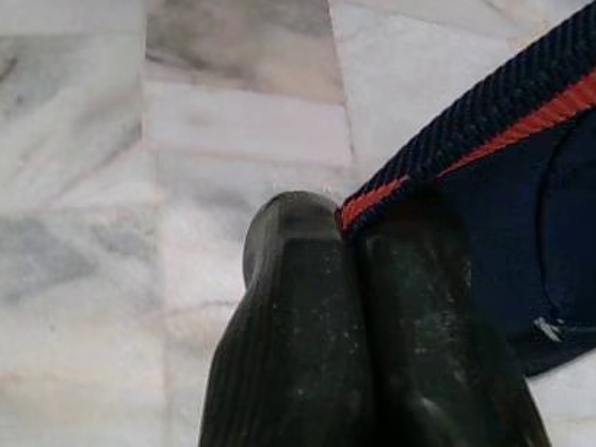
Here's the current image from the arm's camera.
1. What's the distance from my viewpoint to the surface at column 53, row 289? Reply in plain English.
I'd estimate 29.3 inches.
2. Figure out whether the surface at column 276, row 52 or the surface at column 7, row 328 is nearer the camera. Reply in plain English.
The surface at column 7, row 328 is closest.
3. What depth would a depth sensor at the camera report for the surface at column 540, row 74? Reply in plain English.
Depth: 2.4 inches.
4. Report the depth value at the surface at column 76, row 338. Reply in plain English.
Its depth is about 28.5 inches.
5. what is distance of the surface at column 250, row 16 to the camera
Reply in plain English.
It's 38.1 inches away.
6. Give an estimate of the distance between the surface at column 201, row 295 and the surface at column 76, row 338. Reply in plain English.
That's roughly 6.2 inches.
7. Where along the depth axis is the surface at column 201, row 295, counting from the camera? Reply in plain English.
About 30.2 inches from the camera.
